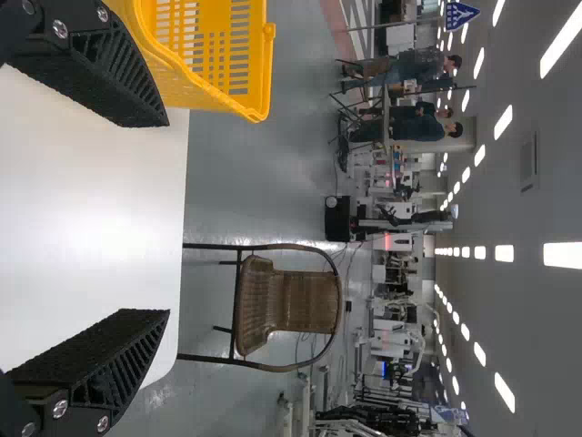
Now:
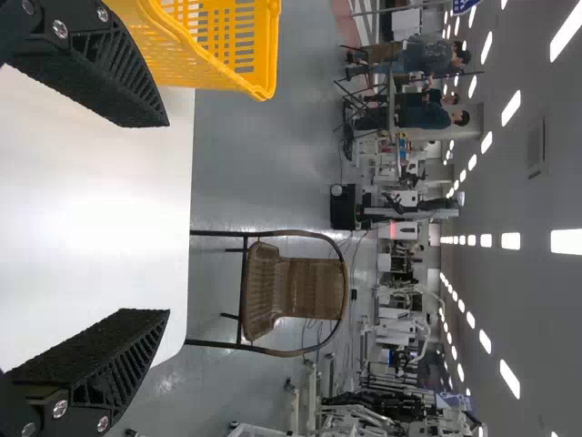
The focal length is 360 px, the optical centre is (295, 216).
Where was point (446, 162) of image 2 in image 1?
[440, 174]
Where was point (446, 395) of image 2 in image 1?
[441, 409]
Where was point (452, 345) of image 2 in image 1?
[447, 357]
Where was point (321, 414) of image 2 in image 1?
[315, 429]
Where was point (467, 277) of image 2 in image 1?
[462, 289]
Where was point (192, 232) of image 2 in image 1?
[186, 245]
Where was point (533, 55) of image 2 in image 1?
[525, 71]
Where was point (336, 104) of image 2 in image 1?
[332, 116]
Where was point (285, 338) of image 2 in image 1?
[279, 351]
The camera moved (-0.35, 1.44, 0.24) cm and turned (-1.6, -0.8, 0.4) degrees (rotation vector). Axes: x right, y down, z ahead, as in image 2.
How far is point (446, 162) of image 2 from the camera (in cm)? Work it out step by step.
Match in image 1: (440, 174)
Lens distortion: small
Corrected for the turn = (440, 174) rotated by (1.6, 0.8, -0.4) degrees = (446, 162)
Shift in x = 446 - 446 = 0 px, too small to triangulate
Depth by eye ≈ 874.8 cm
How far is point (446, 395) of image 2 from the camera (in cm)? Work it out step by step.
Match in image 1: (441, 409)
Lens distortion: small
Corrected for the turn = (441, 409) rotated by (1.6, 0.8, -0.4) degrees = (446, 396)
Shift in y = 396 - 395 = 1 px, too small to triangulate
Depth by eye ≈ 607.9 cm
